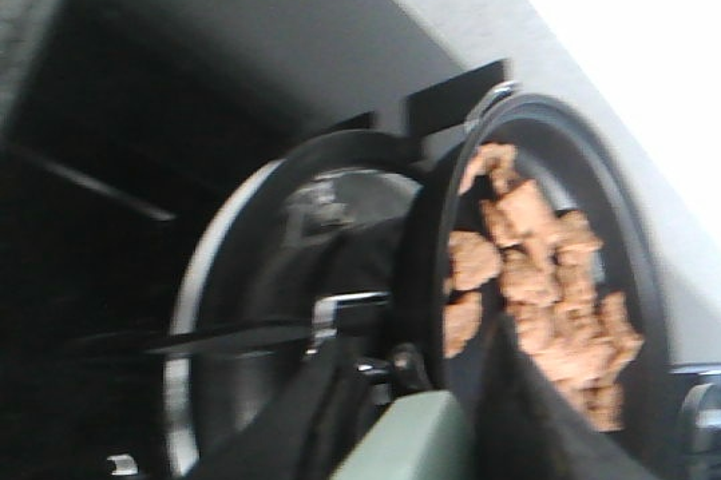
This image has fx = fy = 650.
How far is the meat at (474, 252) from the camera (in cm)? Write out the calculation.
True span ≈ 1.8 cm
Endpoints: (472, 233), (478, 287)
Span in pixels = √((478 − 472)² + (287 − 233)²) = 54 px
Depth = focal length × true span / span in pixels = 650 × 1.8 / 54 = 21.7 cm
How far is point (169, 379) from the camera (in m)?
0.194
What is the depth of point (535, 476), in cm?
8.1
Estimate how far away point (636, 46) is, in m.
0.461
